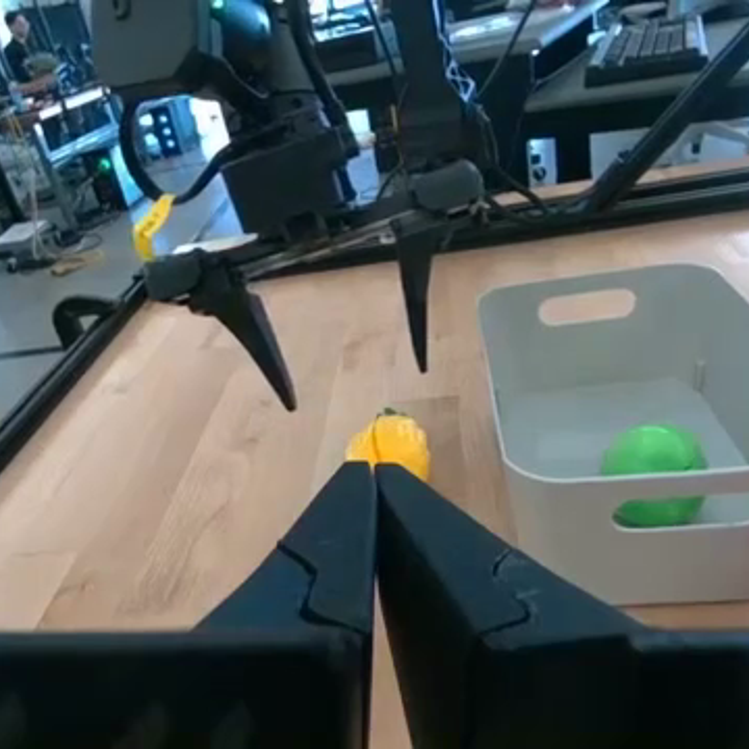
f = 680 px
> On a slide of this picture viewed from its reverse side, which way from the yellow fruit at (390, 440) is the round green toy fruit at (654, 448), right or left?
Left
> Suppose the yellow fruit at (390, 440) gets packed so it sits right over the round green toy fruit at (654, 448). In the photo, does the yellow fruit at (390, 440) move left or right?
Right
